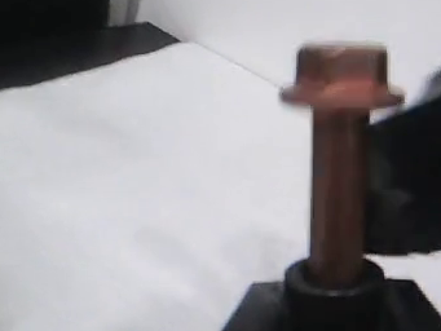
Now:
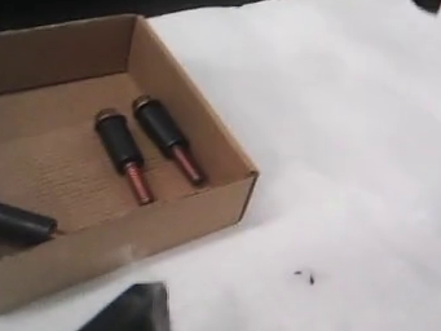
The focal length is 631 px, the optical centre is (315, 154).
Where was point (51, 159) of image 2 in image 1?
out of view
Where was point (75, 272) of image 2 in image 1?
out of view
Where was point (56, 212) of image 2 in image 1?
out of view
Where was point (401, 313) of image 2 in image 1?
out of view
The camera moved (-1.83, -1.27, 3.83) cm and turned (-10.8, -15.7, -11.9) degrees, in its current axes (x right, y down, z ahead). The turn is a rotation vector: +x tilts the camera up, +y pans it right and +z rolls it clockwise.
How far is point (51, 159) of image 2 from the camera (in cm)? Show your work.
Same point in image 1: out of view, so can't triangulate
Estimated depth ~ 38.7 cm
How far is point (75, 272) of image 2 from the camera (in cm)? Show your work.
Same point in image 1: out of view, so can't triangulate
Estimated depth ~ 33.1 cm
